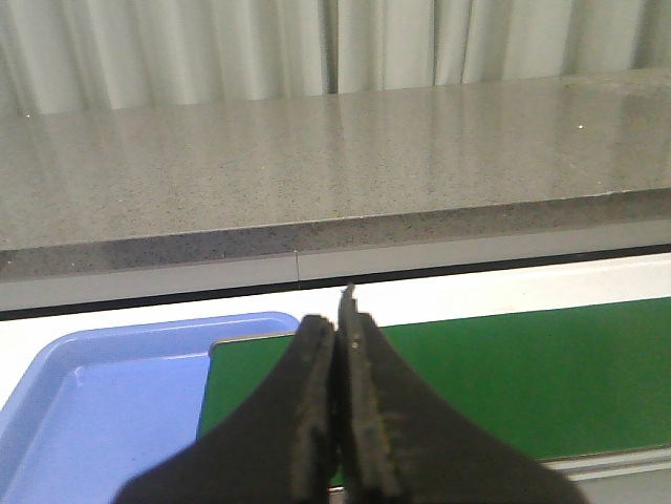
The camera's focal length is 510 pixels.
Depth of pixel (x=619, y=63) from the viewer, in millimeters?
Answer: 1232 millimeters
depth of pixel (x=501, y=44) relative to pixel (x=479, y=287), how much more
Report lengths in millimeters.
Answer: 601 millimeters
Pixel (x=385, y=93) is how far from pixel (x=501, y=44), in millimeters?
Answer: 313 millimeters
